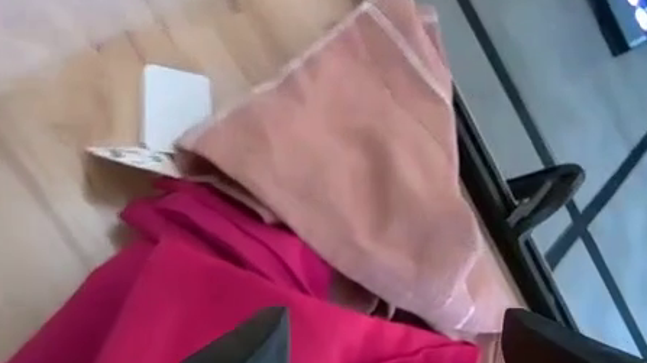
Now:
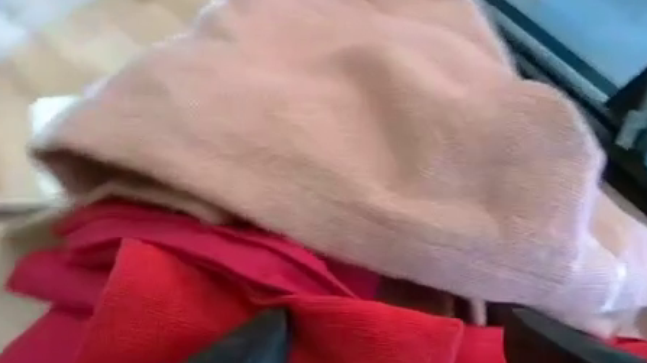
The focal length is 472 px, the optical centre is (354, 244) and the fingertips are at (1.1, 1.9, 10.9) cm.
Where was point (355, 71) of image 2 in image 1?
[368, 148]
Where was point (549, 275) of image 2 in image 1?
[433, 302]
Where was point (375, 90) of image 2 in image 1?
[376, 165]
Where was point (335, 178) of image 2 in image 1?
[343, 221]
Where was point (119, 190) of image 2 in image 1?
[216, 182]
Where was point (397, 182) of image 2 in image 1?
[373, 232]
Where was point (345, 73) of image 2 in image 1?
[362, 147]
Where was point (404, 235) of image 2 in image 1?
[368, 261]
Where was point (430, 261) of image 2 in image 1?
[375, 278]
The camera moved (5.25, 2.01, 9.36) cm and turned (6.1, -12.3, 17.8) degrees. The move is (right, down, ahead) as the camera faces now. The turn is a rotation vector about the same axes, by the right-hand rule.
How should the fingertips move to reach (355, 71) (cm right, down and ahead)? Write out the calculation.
Same point in image 1: (368, 148)
Lens distortion: small
With the camera's turn undone = (368, 148) rotated by (-6.1, 12.3, -17.8) degrees = (446, 182)
Disparity in y = 182 − 71 = 111 px
Pixels from centre = 182 − 244 = -62 px
Depth = (focal length × move down − pixels from centre × move ahead) ÷ disparity = (472 × 2.01 − (-62) × 9.36) ÷ 111 = (948.72 − (-580.32)) ÷ 111 = 1529.04 ÷ 111 = 13.8 cm
Right of the camera = (x − centre x) × depth ÷ focal length = (355 − 354) × 13.8 ÷ 472 = 0.0 cm
Down from the camera = (y − centre y) × depth ÷ focal length = (71 − 244) × 13.8 ÷ 472 = -5.1 cm
From the fingertips = (right, down, depth) − fingertips = (0.0, -5.1, 13.8) − (1.1, 1.9, 10.9) = (-1.1, -7.0, 2.9) cm
Would closing now pinch that exact spot? no
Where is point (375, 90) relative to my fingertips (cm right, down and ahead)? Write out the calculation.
Same point in image 1: (376, 165)
Lens distortion: small
With the camera's turn undone = (376, 165) rotated by (-6.1, 12.3, -17.8) degrees = (459, 195)
Disparity in y = 195 − 90 = 105 px
Pixels from centre = 195 − 244 = -49 px
Depth = (focal length × move down − pixels from centre × move ahead) ÷ disparity = (472 × 2.01 − (-49) × 9.36) ÷ 105 = (948.72 − (-458.64)) ÷ 105 = 1407.36 ÷ 105 = 13.4 cm
Right of the camera = (x − centre x) × depth ÷ focal length = (375 − 354) × 13.4 ÷ 472 = 0.6 cm
Down from the camera = (y − centre y) × depth ÷ focal length = (90 − 244) × 13.4 ÷ 472 = -4.4 cm
From the fingertips = (right, down, depth) − fingertips = (0.6, -4.4, 13.4) − (1.1, 1.9, 10.9) = (-0.5, -6.3, 2.5) cm
Would closing now pinch that exact spot? no
